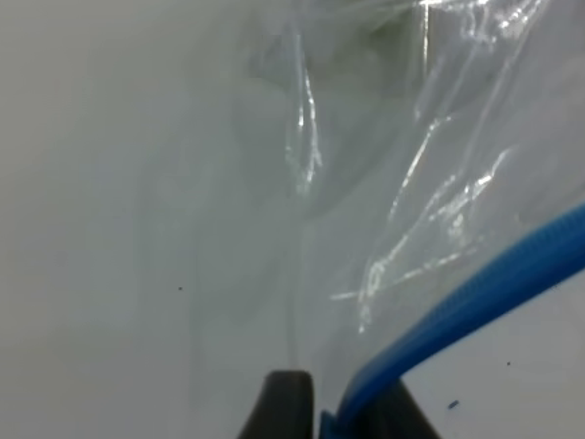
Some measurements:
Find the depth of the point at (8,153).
274 millimeters
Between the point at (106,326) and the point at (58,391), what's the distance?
27 millimeters
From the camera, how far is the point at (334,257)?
230 millimeters
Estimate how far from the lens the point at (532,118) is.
212 millimeters
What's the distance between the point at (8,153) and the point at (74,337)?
66 millimeters
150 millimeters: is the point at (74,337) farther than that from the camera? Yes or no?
yes
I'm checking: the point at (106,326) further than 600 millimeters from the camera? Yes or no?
no
